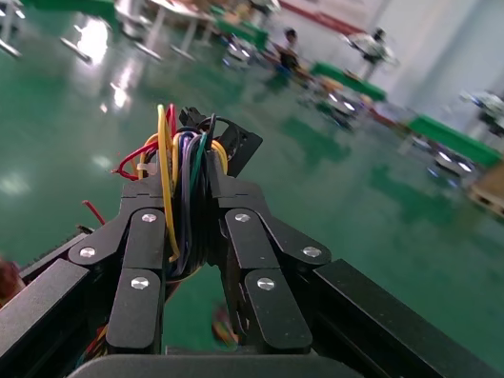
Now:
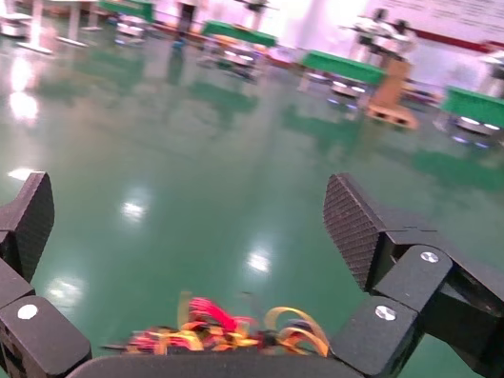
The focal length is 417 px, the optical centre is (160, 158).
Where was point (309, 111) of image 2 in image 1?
[402, 177]
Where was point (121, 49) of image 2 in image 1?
[225, 70]
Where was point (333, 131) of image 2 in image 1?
[425, 204]
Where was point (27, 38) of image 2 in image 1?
[143, 41]
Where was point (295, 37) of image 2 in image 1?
[407, 97]
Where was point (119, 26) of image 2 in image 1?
[230, 47]
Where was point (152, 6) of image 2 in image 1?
[267, 35]
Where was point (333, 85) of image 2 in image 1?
[438, 156]
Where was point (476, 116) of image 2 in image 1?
out of view
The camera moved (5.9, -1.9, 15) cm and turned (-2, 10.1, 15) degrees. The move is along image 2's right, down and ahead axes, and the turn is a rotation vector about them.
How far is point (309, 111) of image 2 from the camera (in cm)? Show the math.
Same point in image 1: (402, 177)
Lens distortion: small
With the camera's turn undone = (402, 177) rotated by (2, -10.1, -15) degrees = (308, 112)
Parallax in x = 308 - 309 = -1 px, too small to triangulate
Depth by eye: about 447.7 cm
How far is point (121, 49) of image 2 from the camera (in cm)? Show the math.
Same point in image 1: (225, 70)
Lens distortion: small
With the camera's turn undone = (225, 70) rotated by (2, -10.1, -15) degrees = (125, 51)
Parallax in x = 125 - 121 = 4 px, too small to triangulate
Depth by eye: about 551.2 cm
